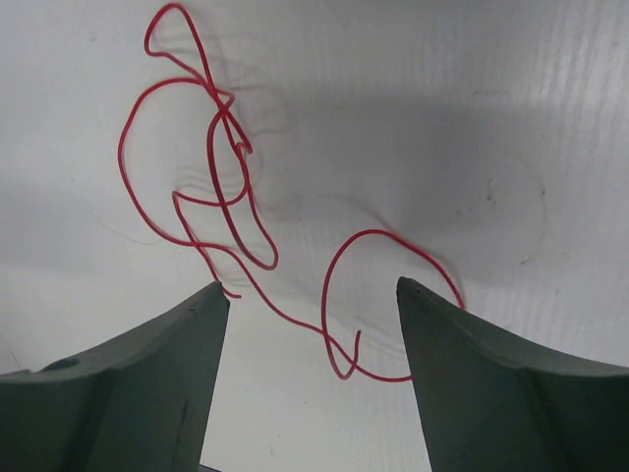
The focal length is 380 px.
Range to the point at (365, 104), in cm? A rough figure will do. 14
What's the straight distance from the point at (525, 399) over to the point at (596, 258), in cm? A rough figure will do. 10
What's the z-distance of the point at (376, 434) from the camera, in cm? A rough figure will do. 21
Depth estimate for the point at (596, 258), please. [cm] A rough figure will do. 13
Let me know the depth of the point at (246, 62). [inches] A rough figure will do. 6
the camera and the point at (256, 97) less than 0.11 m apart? No
